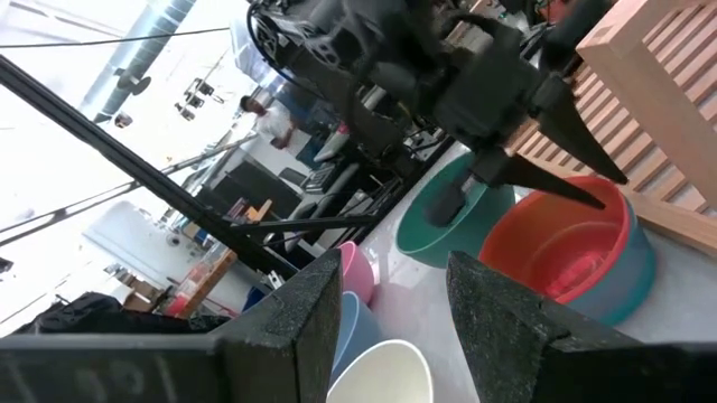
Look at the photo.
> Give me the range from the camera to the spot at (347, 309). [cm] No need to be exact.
46 cm
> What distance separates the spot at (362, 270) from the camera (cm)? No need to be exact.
53 cm
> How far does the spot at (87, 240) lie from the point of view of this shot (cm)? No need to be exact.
366 cm
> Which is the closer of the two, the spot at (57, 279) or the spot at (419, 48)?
The spot at (419, 48)
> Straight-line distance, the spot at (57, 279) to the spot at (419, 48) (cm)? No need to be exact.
439 cm
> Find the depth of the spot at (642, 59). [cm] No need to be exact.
12 cm
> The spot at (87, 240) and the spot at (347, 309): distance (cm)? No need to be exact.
425 cm
